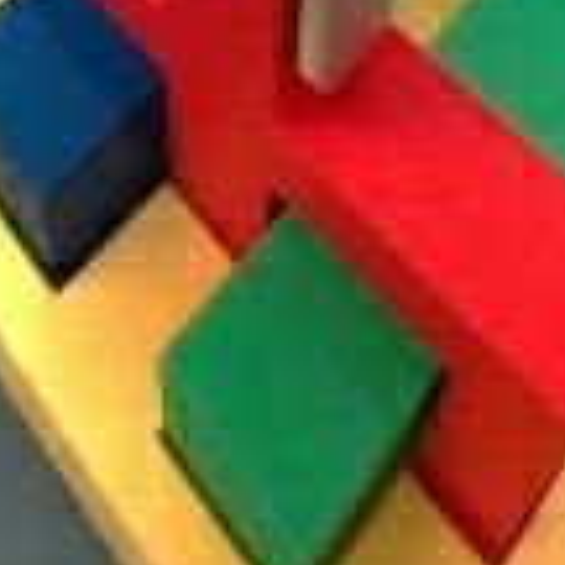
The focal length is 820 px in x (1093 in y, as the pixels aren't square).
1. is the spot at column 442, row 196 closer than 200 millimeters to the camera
yes
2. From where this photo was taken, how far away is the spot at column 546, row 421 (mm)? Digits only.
132
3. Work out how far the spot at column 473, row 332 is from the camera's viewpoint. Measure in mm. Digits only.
134
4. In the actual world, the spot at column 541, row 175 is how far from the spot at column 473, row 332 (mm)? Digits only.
25
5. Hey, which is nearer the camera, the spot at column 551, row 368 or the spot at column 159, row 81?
spot at column 551, row 368
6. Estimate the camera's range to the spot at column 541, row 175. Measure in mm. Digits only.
142
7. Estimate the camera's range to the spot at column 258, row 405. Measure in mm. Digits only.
143
